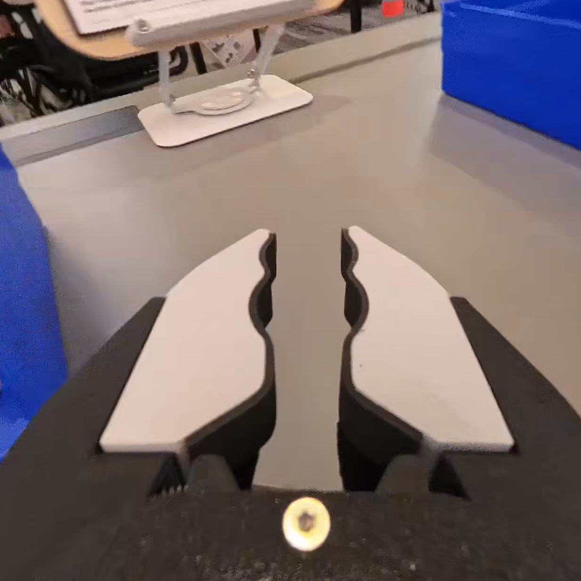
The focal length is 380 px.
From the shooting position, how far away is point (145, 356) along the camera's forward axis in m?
0.081

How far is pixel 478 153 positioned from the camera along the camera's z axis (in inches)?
14.22

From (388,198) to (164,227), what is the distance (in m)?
0.205

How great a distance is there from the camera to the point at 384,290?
95 mm

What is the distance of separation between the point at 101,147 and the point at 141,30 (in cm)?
18.2

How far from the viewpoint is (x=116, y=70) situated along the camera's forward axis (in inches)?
64.27

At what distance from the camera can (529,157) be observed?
0.343 meters

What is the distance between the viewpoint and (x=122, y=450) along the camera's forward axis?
66mm

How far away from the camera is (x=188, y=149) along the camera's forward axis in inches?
17.90

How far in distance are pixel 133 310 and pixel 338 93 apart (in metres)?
0.423

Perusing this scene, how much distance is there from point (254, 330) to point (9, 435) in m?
0.148

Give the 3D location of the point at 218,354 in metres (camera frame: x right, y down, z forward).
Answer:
(-0.014, 0.012, 0.081)

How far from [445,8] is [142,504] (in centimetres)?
54.3

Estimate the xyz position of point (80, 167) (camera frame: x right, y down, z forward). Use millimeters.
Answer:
(-251, -152, 460)

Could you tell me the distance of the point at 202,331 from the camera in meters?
0.086

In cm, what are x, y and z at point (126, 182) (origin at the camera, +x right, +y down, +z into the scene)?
(-17.9, -12.3, 41.9)

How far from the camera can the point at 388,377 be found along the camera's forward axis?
0.243 ft
